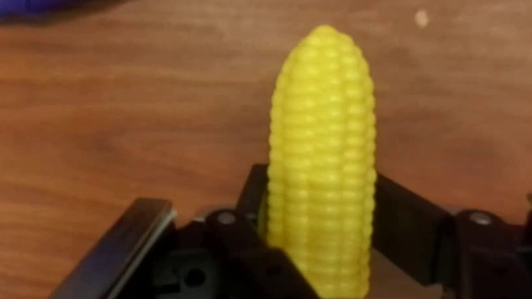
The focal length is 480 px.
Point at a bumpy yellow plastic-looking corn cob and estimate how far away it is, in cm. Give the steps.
Position in the image: (322, 174)
Opposite edges: (270, 160), (373, 163)
Apparent span = √((373 − 270)² + (163 − 160)²) = 103 px
True span ≈ 3.2 cm
Distance = focal length × true span / apparent span = 480 × 3.2 / 103 = 14.9 cm
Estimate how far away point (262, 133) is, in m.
0.188
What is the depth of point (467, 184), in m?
0.179
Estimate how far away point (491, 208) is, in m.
0.178
